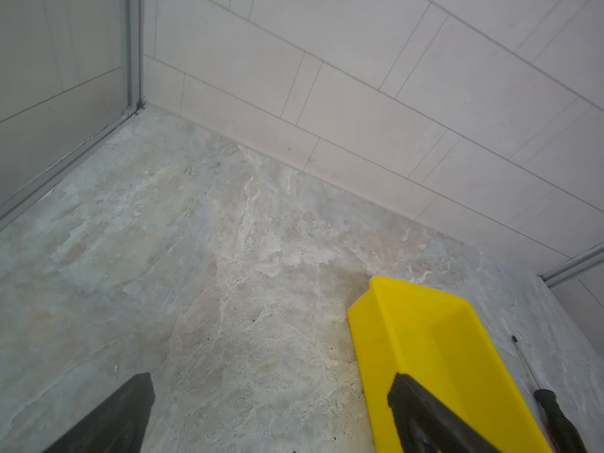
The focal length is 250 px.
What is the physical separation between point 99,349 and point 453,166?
663mm

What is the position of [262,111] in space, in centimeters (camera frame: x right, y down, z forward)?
(-8.3, -21.3, 50.7)

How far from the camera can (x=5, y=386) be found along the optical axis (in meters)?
0.167

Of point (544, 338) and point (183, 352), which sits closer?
point (183, 352)

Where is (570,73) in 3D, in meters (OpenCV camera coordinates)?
(0.440, -0.236, 0.481)

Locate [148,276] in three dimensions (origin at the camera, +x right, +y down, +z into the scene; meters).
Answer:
(-0.175, 0.054, 0.269)

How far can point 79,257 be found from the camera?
0.248m

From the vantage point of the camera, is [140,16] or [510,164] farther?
[510,164]

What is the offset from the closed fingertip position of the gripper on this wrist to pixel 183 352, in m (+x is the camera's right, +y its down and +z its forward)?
(-0.108, 0.064, 0.147)

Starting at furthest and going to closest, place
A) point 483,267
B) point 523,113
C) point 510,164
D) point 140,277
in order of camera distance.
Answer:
point 483,267 > point 510,164 > point 523,113 > point 140,277

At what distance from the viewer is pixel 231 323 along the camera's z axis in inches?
11.00

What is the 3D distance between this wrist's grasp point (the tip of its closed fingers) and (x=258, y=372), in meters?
0.194

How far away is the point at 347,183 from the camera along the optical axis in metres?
0.600

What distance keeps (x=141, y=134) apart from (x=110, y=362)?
14.16 inches

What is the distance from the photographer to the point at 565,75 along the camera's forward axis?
0.482 m

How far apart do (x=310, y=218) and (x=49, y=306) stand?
0.370 meters

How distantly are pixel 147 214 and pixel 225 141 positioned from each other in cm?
25.1

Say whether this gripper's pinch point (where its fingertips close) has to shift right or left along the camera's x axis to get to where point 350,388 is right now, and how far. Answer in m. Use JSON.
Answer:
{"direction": "right", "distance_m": 0.066}

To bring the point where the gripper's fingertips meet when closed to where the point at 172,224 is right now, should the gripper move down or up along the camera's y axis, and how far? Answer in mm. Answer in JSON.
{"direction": "up", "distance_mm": 55}

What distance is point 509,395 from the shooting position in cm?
30.9

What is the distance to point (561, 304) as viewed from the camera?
704mm

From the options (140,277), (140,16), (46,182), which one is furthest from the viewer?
(140,16)

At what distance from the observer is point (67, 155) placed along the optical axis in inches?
13.46

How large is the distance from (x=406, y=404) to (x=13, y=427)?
26.5 cm

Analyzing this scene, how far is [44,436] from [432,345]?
0.451 metres

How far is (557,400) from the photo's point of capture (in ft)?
1.486

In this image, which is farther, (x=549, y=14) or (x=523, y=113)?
(x=523, y=113)
